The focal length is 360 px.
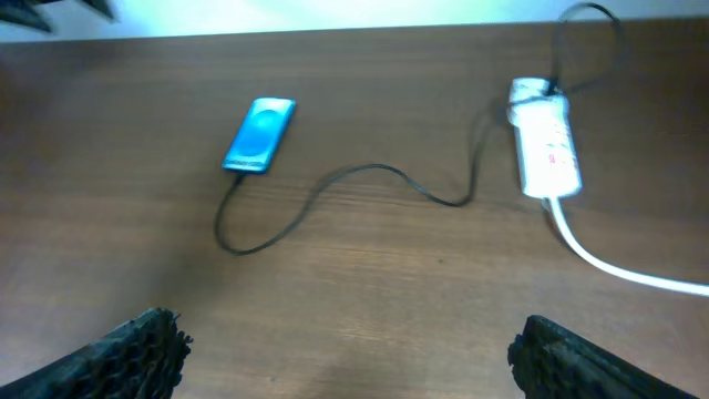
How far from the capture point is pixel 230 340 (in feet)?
1.391

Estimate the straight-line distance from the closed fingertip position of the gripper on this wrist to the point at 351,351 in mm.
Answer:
335

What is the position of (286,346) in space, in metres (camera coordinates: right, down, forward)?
(-0.075, 0.170, 0.413)

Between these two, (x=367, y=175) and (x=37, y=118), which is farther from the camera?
(x=37, y=118)

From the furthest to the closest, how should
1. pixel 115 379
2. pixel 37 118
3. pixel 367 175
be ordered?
1. pixel 37 118
2. pixel 367 175
3. pixel 115 379

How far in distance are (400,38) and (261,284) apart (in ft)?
1.738

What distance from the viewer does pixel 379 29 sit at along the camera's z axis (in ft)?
2.375

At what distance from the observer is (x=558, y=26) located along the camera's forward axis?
2.171 feet

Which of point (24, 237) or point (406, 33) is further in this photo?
point (406, 33)

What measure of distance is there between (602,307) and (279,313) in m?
0.367

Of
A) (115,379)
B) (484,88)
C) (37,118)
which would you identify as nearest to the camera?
(115,379)

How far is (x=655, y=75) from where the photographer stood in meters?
0.568

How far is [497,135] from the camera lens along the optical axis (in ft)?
1.774

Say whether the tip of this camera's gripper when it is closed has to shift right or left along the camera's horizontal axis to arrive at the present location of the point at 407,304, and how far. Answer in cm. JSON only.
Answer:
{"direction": "right", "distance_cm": 6.6}

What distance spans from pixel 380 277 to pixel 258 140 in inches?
11.85

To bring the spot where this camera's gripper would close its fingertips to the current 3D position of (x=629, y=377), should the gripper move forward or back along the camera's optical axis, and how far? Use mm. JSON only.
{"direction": "back", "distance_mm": 34}

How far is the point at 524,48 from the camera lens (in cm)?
64.1

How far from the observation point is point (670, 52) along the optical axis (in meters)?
0.591

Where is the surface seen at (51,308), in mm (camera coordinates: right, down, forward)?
(-399, 146, 474)

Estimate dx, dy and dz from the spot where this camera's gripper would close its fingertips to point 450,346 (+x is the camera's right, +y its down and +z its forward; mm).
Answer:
(108, 126, 298)

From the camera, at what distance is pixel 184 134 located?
626 millimetres

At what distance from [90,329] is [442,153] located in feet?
1.736

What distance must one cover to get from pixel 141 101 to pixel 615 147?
0.812 metres

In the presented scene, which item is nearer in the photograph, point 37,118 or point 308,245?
point 308,245

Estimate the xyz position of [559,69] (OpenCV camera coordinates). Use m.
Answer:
(0.351, -0.219, 0.601)

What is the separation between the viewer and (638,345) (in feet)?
1.216

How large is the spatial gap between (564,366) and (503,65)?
64.8 centimetres
